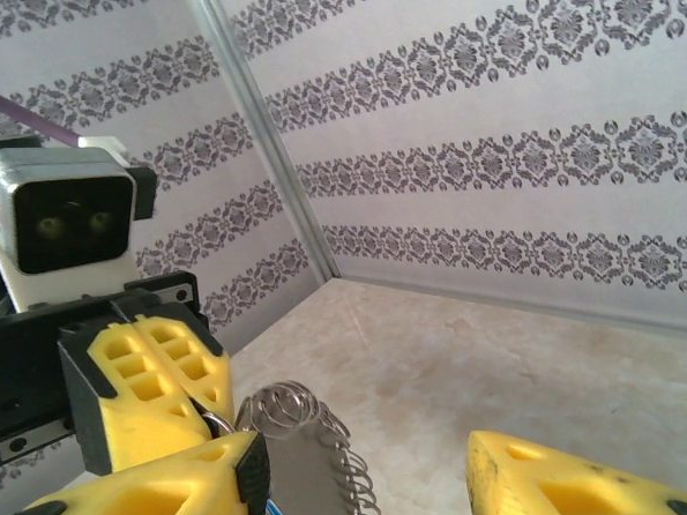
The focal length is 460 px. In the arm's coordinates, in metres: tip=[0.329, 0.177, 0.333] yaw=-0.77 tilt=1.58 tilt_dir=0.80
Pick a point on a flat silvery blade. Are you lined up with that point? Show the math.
Flat silvery blade: at (304, 486)
Spot straight below the gripper: below the picture
Error right in the picture ≈ -0.053 m
Error up in the picture ≈ 0.063 m
Picture right, in the arm's axes = (cos(yaw), sin(yaw)) = (cos(-0.77), sin(-0.77)) = (0.718, -0.696)
Picture up, in the arm's axes = (-sin(yaw), cos(yaw)) = (0.696, 0.718)
Move = error right × picture right + error up × picture up = -0.053 × (0.718, -0.696) + 0.063 × (0.696, 0.718) = (0.006, 0.082) m
Target = tip + move = (0.329, 0.177) + (0.006, 0.082) = (0.335, 0.259) m
Length of the move = √(0.006² + 0.082²) = 0.082 m
Lined up (within 0.02 m)? 0.082 ≥ 0.02, so no
